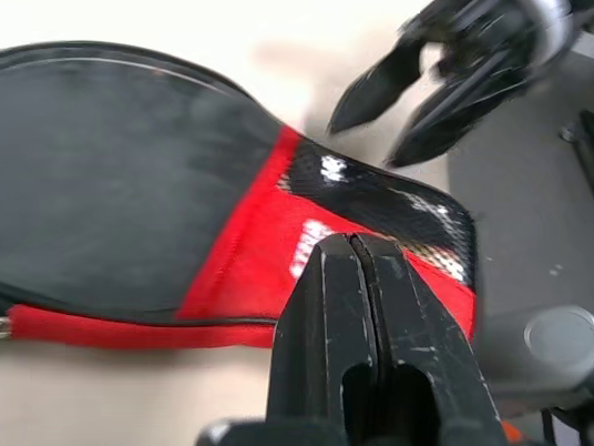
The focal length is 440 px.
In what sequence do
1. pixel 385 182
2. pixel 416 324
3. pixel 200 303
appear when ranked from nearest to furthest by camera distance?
pixel 416 324 → pixel 200 303 → pixel 385 182

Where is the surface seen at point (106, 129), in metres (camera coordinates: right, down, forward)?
(-0.094, -0.046, 0.217)

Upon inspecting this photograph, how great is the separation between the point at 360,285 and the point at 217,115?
194 millimetres

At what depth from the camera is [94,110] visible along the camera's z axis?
0.222 metres

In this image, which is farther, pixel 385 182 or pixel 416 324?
pixel 385 182

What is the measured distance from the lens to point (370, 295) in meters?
0.070

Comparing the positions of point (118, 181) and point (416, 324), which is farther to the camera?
point (118, 181)

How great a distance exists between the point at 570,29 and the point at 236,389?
0.226 meters

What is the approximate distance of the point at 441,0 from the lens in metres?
0.224

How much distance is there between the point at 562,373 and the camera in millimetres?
339

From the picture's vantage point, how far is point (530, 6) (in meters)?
0.193

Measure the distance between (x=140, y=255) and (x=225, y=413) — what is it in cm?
7.2

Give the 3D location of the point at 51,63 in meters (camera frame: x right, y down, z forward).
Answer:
(-0.130, -0.085, 0.232)

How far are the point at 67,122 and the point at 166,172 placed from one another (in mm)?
54

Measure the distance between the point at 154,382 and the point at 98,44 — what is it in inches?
7.72

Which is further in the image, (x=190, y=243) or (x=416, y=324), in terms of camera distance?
(x=190, y=243)

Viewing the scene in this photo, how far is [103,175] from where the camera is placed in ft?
0.657

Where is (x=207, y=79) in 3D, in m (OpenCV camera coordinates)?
(-0.053, -0.086, 0.261)

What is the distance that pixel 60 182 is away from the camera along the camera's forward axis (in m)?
0.192

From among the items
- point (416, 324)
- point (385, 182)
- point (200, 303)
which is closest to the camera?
point (416, 324)

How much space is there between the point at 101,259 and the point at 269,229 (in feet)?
0.231

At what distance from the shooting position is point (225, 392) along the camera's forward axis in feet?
0.531

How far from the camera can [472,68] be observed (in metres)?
0.194
